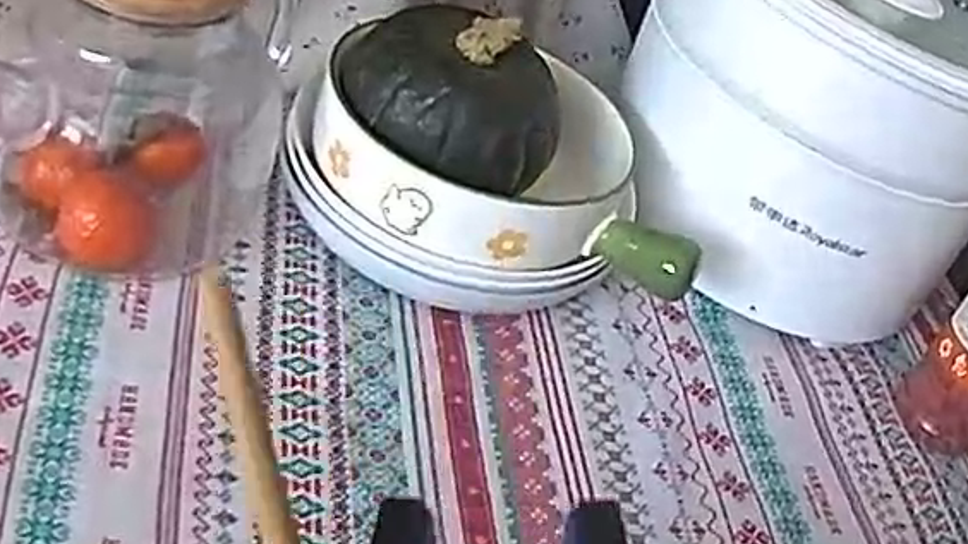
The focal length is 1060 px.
[request] What would you say the width of the dark squash at pixel (447, 84) is?
[reply] 10.2 cm
[request] How far from the camera would you say the white cooker at pixel (828, 107) is?
[reply] 46.8 cm
[request] camera to the dark squash at pixel (447, 84) distance pls
[reply] 44.4 cm
